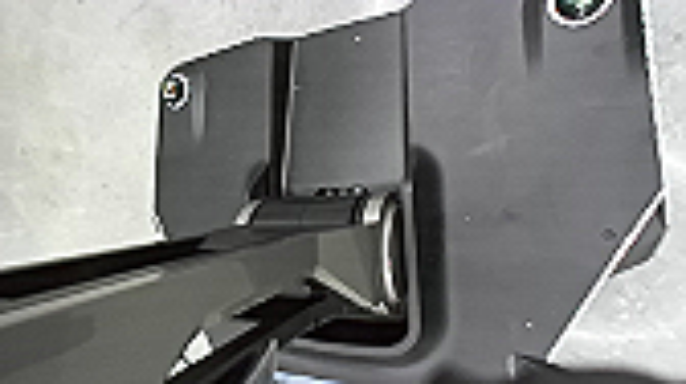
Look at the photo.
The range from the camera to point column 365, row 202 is 35.6 cm.
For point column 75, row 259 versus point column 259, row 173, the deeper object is point column 259, row 173.
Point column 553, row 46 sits 36.7 cm from the camera.
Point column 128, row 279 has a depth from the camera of 15.1 cm.
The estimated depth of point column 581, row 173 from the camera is 34.8 cm.
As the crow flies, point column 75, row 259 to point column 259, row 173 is 31.2 cm.
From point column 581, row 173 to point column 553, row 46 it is 13.0 cm.
